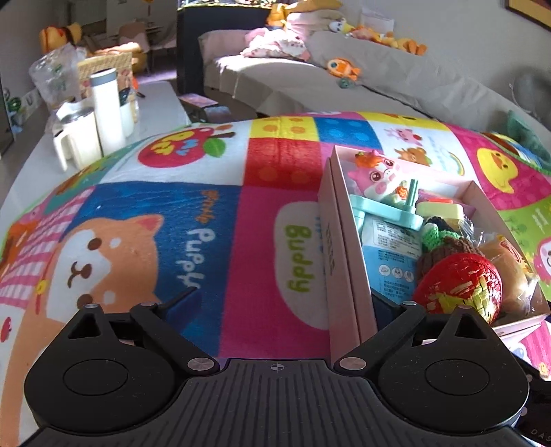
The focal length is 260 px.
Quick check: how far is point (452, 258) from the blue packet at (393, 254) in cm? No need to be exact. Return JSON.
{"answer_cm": 6}
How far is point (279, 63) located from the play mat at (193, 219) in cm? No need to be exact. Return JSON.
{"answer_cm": 139}
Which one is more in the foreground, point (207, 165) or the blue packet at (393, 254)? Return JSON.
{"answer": "blue packet at (393, 254)"}
